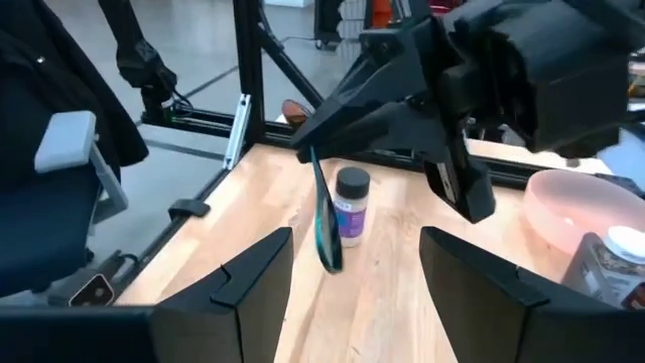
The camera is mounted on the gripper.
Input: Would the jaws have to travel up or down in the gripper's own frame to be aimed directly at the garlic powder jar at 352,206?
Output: Down.
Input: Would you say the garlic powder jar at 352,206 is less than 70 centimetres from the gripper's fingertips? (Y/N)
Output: Y.
